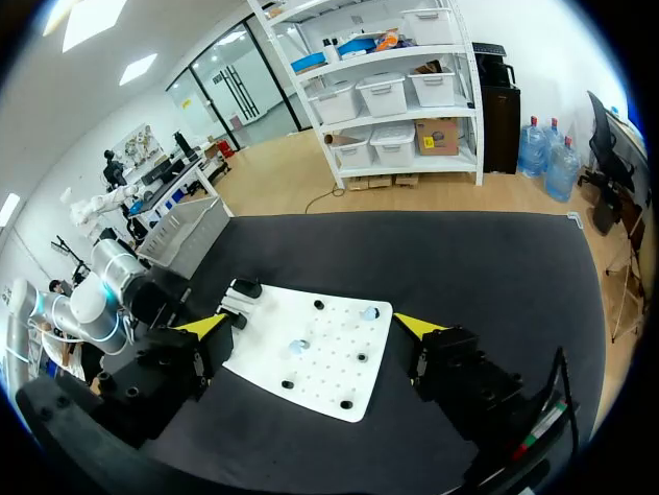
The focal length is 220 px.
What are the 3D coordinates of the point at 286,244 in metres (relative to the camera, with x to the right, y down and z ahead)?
(-0.084, -0.005, 0.427)

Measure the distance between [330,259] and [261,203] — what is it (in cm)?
202.1

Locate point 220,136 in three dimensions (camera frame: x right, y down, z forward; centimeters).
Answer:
(-230.6, -237.4, 386.7)

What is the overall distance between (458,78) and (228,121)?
4.066 m

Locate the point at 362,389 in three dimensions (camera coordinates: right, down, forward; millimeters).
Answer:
(39, 161, 212)

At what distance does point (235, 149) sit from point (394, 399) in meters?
4.888

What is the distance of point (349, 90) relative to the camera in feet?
3.728

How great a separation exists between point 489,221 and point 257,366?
0.422m

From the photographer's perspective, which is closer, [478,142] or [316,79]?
[478,142]

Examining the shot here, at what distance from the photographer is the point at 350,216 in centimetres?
41.6

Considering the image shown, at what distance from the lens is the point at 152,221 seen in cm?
259.7

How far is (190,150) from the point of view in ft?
9.280

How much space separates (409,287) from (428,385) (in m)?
0.231

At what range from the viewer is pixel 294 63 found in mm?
1059

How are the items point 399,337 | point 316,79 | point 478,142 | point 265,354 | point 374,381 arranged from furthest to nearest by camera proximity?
point 316,79
point 478,142
point 265,354
point 374,381
point 399,337

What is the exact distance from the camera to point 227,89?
9.658ft

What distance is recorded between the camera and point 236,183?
284.9cm

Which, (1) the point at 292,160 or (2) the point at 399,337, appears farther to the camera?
(1) the point at 292,160

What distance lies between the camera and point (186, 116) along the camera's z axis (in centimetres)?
353.9

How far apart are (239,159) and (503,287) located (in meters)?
4.244

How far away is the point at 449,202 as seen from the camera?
1.335m

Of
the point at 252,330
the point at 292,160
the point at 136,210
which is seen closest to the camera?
the point at 252,330

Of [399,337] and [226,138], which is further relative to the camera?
[226,138]
